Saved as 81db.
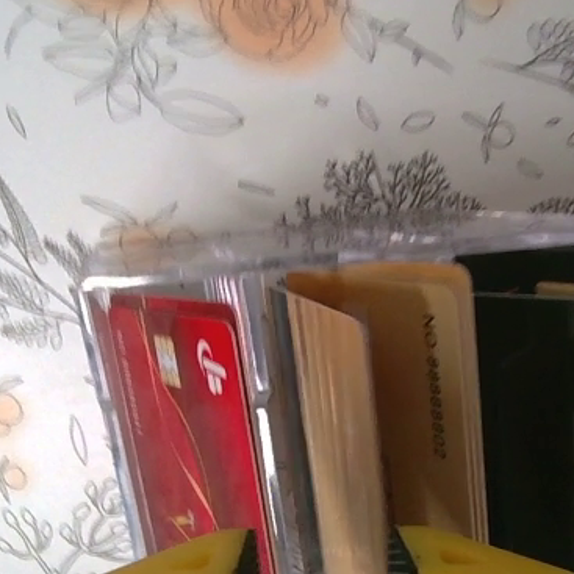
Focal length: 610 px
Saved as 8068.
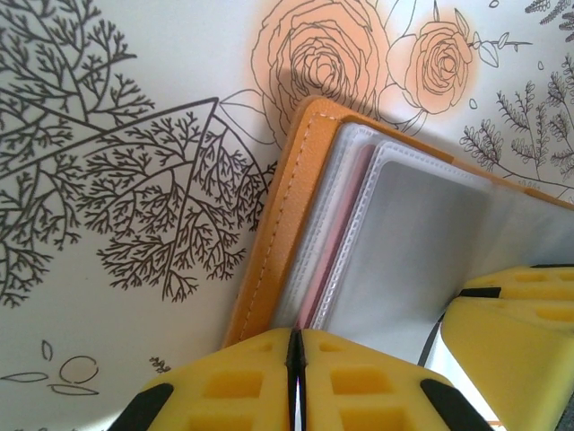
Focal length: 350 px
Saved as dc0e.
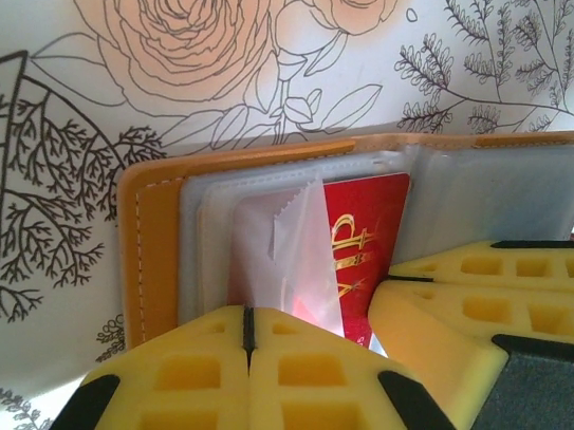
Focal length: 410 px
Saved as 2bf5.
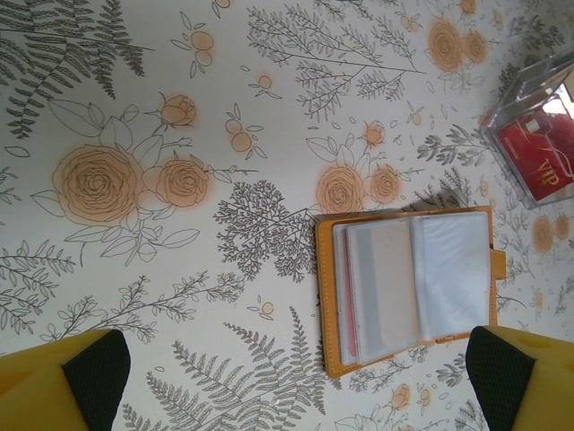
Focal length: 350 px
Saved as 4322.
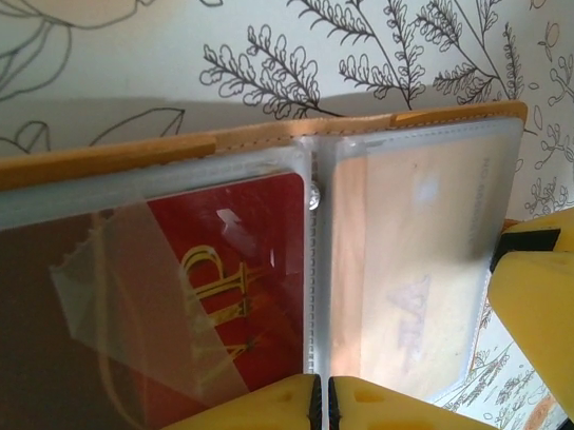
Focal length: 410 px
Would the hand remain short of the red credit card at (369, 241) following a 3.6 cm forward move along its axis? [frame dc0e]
nope
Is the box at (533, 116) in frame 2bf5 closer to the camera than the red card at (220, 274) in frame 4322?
nope
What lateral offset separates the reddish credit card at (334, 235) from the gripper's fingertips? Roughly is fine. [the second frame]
right: 1 cm
